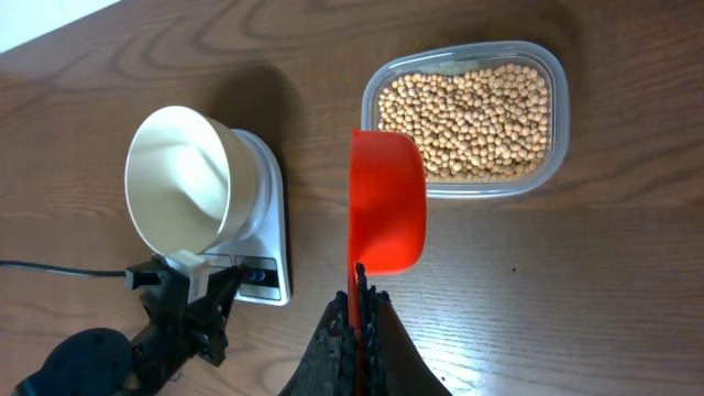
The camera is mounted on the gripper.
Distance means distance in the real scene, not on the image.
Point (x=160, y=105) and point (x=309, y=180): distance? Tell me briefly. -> I'd say 0.293 m.
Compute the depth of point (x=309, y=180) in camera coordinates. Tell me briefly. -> Depth: 0.431 m.
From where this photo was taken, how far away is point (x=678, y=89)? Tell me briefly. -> Approximately 0.282 m.
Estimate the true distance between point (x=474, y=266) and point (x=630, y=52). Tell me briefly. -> Close to 0.227 m.
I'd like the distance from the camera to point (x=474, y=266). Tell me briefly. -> Somewhere near 0.353 m.
